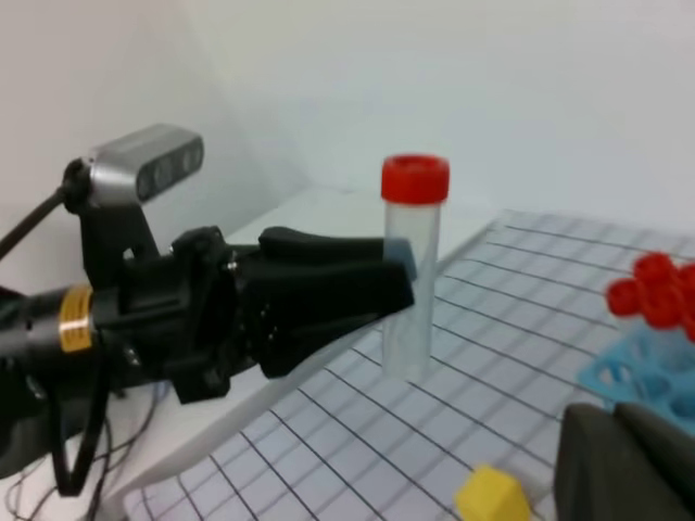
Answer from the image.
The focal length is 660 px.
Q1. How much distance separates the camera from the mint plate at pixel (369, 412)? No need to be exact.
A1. No mint plate in view, so I can't say.

